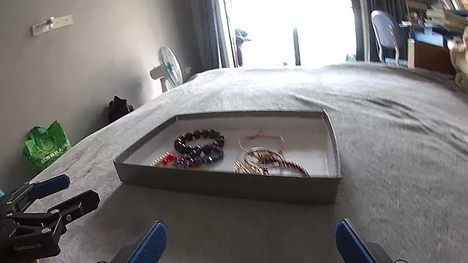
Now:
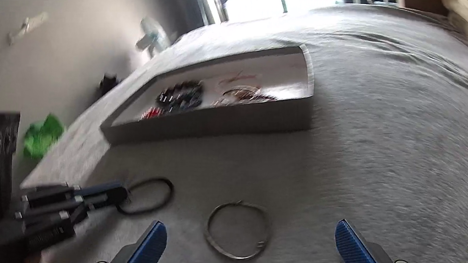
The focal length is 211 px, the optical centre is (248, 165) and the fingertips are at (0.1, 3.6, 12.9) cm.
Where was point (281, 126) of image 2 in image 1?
[306, 200]
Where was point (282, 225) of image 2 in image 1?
out of view
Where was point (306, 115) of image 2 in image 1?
[332, 193]
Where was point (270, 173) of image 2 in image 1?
[295, 246]
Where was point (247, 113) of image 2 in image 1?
[274, 184]
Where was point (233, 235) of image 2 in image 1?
out of view
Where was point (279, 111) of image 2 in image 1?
[307, 186]
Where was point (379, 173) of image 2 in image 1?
[392, 251]
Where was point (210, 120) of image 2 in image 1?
[236, 184]
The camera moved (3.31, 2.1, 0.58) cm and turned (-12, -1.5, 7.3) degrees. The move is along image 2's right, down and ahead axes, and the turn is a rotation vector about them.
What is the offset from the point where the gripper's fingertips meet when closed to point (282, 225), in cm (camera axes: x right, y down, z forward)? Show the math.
Match in image 1: out of view, so can't triangulate
Estimated depth ~ 13.2 cm
Right of the camera ~ 2.2 cm
Down from the camera ~ 3.9 cm
From the fingertips = (right, down, depth) - fingertips = (2.2, 3.9, 13.2) - (0.1, 3.6, 12.9) = (2.1, 0.3, 0.3) cm
Between the fingers? maybe
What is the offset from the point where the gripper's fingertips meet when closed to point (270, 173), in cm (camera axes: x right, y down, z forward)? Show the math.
Match in image 1: (295, 246)
Lens distortion: too large to triangulate
Estimated depth ~ 16.6 cm
Right of the camera = (x - centre x) * depth / focal length = (270 - 248) * 16.6 / 211 = 1.7 cm
Down from the camera = (y - centre y) * depth / focal length = (173 - 165) * 16.6 / 211 = 0.6 cm
From the fingertips = (right, down, depth) - fingertips = (1.7, 0.6, 16.6) - (0.1, 3.6, 12.9) = (1.6, -3.0, 3.7) cm
Between the fingers? no
